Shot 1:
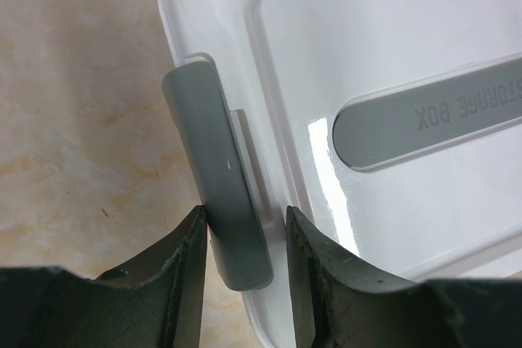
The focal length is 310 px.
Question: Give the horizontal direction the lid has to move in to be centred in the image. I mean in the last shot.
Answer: left

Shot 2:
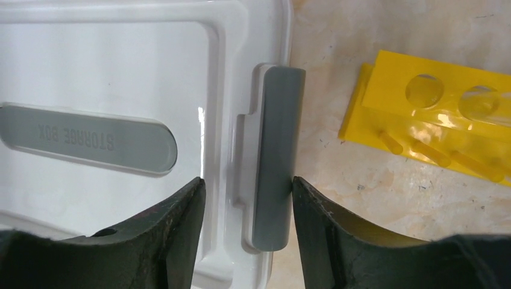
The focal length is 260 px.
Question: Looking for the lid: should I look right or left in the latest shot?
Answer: left

